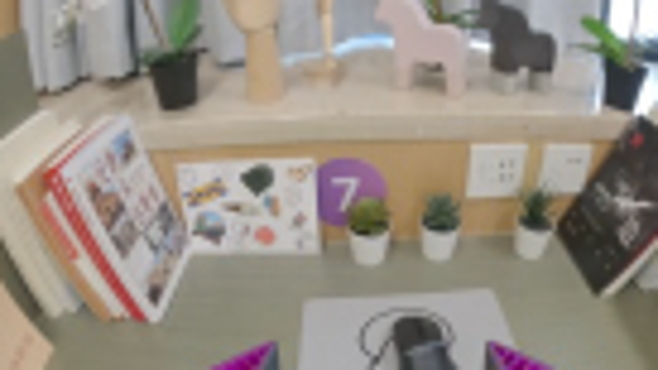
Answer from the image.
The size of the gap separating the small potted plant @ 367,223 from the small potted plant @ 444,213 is 52 millimetres.
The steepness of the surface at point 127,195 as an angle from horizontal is 77°.
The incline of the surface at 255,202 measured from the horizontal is 81°.
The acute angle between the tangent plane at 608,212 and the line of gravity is 26°.
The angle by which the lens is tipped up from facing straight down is 60°.
